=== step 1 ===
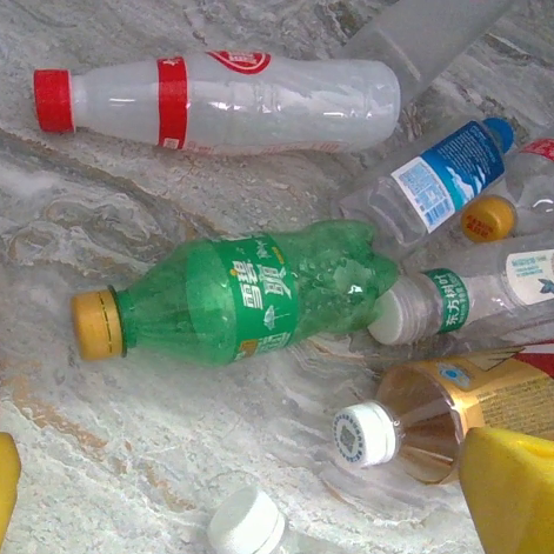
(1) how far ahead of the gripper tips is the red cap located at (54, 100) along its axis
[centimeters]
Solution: roughly 17.1cm
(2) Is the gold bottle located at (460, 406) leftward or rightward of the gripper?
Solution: right
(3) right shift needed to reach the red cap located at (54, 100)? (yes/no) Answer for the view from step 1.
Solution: no
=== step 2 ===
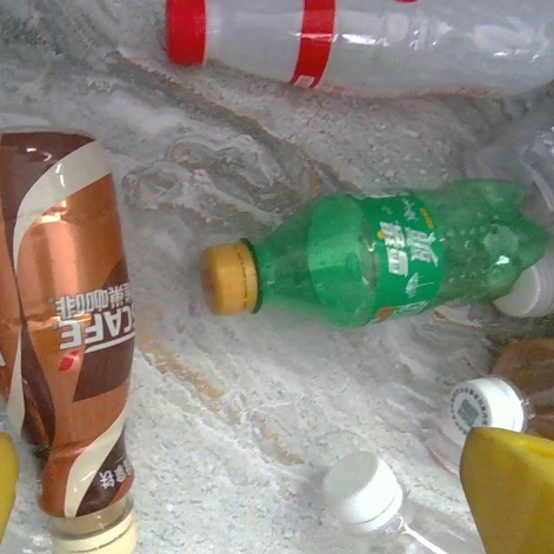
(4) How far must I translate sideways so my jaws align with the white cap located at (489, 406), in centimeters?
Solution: 11.7cm right
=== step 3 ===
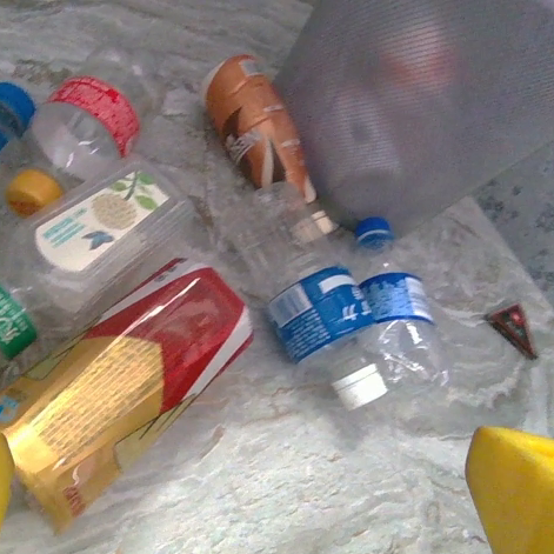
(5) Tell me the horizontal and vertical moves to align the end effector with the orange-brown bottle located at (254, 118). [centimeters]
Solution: 1.4cm right, then 3.2cm up
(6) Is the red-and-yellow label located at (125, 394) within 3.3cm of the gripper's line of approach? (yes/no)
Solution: no
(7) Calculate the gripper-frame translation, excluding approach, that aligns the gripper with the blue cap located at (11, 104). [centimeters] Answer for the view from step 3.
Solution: 13.9cm left, then 5.0cm up
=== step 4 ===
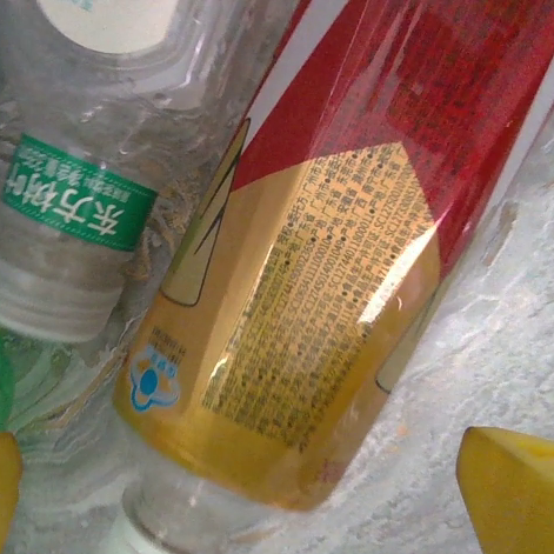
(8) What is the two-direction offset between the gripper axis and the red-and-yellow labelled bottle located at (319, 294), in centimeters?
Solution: 1.7cm right, then 2.9cm up
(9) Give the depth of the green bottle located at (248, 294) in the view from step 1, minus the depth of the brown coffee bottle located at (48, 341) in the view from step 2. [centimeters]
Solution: 4.9cm
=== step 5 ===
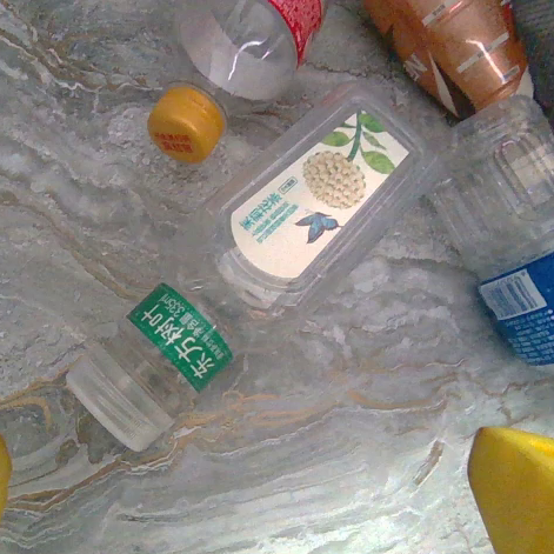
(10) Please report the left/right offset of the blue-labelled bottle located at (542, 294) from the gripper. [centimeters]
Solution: 13.8cm right
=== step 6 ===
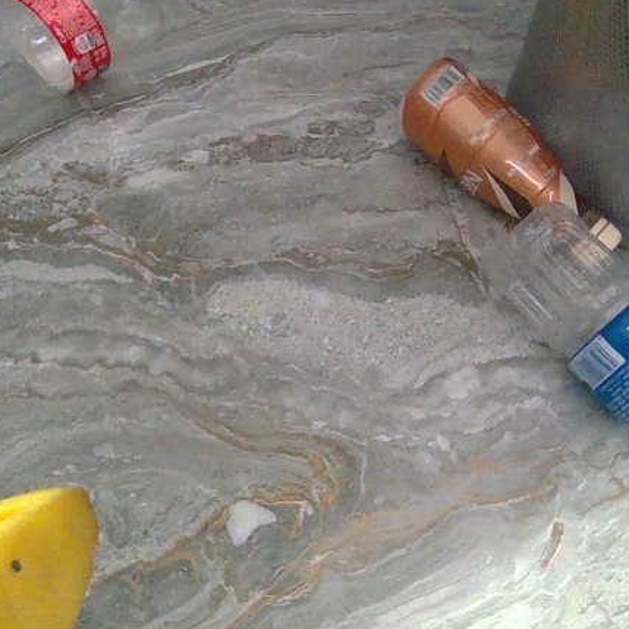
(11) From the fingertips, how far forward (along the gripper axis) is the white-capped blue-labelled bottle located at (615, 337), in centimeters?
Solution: roughly 18.4cm
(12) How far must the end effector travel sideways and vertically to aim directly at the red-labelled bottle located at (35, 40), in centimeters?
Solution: 21.4cm left, then 6.6cm up
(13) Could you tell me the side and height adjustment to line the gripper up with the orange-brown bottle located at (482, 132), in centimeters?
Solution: 6.4cm right, then 1.3cm up
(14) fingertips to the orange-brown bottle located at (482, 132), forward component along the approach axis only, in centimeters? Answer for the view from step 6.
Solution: roughly 29.8cm
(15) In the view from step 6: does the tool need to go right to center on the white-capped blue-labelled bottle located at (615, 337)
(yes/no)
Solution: yes
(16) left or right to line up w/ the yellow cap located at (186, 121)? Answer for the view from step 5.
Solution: left
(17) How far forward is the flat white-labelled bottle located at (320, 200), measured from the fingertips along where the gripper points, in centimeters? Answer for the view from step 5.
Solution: roughly 9.4cm
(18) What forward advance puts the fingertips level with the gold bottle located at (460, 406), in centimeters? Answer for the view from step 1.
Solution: roughly 10.9cm
